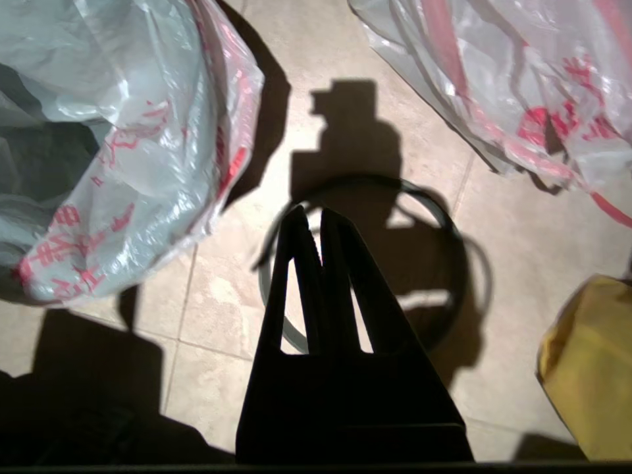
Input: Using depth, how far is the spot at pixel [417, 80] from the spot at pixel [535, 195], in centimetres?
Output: 19.8 cm
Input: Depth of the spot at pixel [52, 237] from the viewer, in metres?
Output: 0.259 m
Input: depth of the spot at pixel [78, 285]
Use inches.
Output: 10.2 in
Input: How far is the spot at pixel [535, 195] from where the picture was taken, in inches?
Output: 20.5 in
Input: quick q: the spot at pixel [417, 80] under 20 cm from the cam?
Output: no
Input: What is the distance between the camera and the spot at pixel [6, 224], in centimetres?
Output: 26.5 cm
